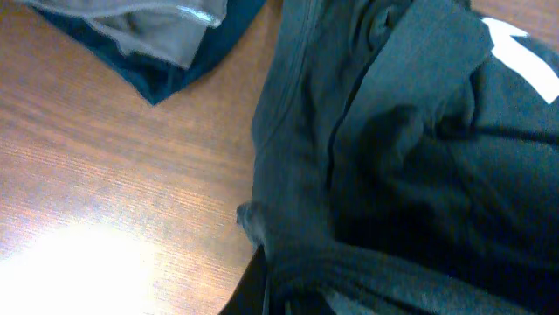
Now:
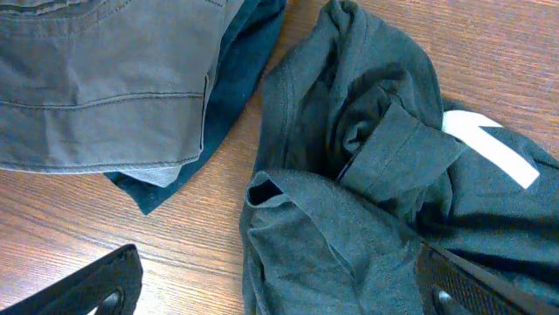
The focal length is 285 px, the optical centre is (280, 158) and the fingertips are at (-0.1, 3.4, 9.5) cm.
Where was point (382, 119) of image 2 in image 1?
[414, 1]
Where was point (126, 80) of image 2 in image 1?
out of view
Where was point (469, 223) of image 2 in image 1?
[493, 131]
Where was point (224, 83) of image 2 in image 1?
out of view
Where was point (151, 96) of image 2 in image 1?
out of view
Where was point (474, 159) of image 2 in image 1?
[499, 69]
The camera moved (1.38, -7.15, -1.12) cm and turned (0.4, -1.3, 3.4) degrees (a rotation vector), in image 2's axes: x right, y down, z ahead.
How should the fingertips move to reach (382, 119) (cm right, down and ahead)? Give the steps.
In image 1: (414, 1)
Lens distortion: small
Corrected for the turn = (414, 1) rotated by (-0.4, 1.3, -3.4) degrees = (412, -6)
Shift in y = -6 - 119 = -125 px
Pixels from centre = -6 - 158 = -164 px
Depth = (focal length * move down - pixels from centre * move ahead) / shift = (285 * (-7.15) - (-164) * (-1.12)) / (-125) = (-2037.75 - 183.68) / (-125) = -2221.43 / (-125) = 17.8 cm
Right of the camera = (x - centre x) * depth / focal length = (382 - 280) * 17.8 / 285 = 6.4 cm
Down from the camera = (y - centre y) * depth / focal length = (119 - 158) * 17.8 / 285 = -2.4 cm
From the fingertips = (right, down, depth) - fingertips = (6.4, -2.4, 17.8) - (-0.1, 3.4, 9.5) = (6.5, -5.8, 8.3) cm
Between the fingers? no
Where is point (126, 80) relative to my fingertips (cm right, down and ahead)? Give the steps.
In image 1: out of view, so can't triangulate
Estimated depth ≈ 14.4 cm
Right of the camera = (x - centre x) * depth / focal length = (126 - 280) * 14.4 / 285 = -7.8 cm
Down from the camera = (y - centre y) * depth / focal length = (80 - 158) * 14.4 / 285 = -3.9 cm
From the fingertips = (right, down, depth) - fingertips = (-7.8, -3.9, 14.4) - (-0.1, 3.4, 9.5) = (-7.7, -7.3, 4.9) cm
Between the fingers? no
